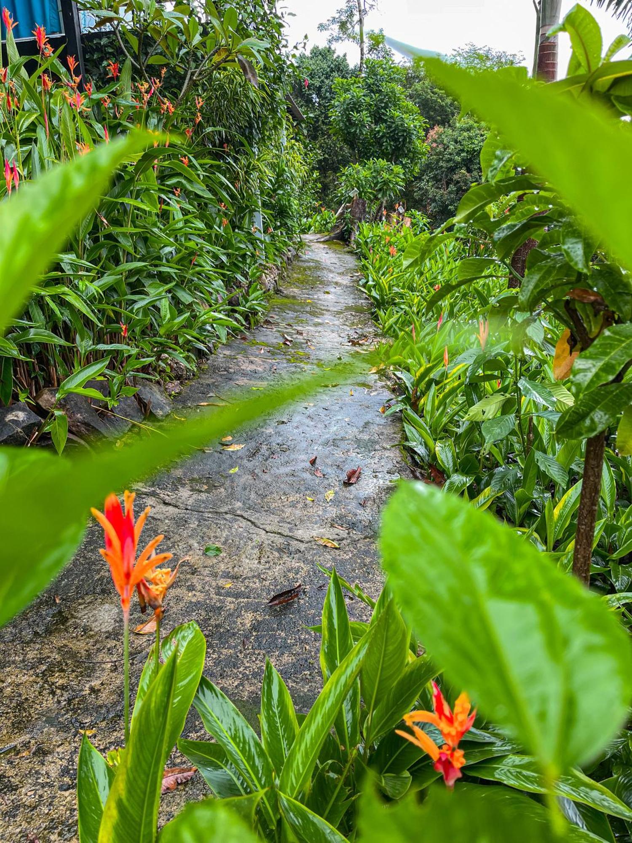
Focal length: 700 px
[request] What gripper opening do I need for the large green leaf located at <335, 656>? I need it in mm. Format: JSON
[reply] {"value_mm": 35}
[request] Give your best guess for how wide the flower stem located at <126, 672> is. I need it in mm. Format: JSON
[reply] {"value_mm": 3}
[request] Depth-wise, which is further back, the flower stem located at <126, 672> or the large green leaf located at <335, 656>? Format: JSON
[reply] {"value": "large green leaf"}
